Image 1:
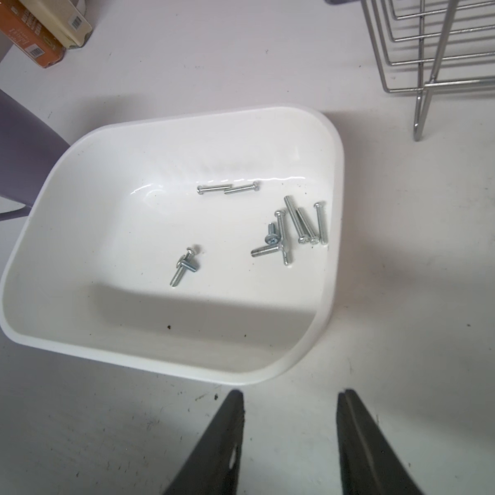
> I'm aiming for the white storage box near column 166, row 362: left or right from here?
Should be left.
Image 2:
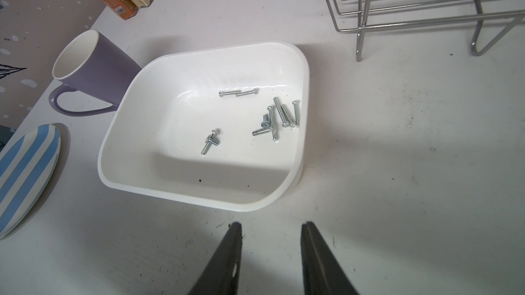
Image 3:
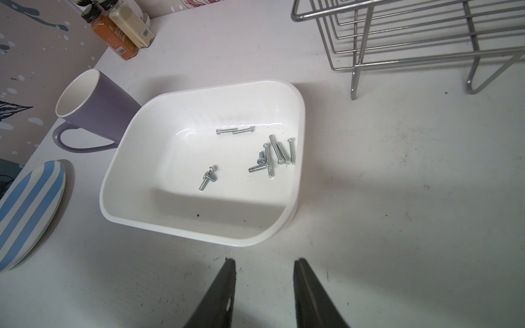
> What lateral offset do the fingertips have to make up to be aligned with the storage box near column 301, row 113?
3.5 centimetres right, approximately.
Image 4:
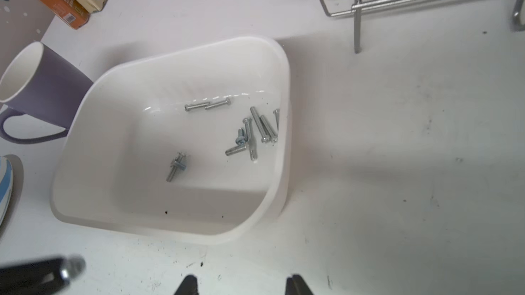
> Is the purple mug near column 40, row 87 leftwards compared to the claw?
Yes.
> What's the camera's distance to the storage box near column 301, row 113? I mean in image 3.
The depth is 17.2 centimetres.
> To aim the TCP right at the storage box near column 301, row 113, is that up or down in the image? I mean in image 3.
Move the hand up.
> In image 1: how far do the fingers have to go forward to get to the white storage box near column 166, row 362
4.0 centimetres along the approach axis.
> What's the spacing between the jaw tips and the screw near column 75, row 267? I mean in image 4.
The gap is 7.4 centimetres.
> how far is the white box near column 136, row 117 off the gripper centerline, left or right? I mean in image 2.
It comes to 18.5 centimetres left.
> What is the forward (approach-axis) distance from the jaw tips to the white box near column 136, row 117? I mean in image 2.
Around 17.4 centimetres to go.
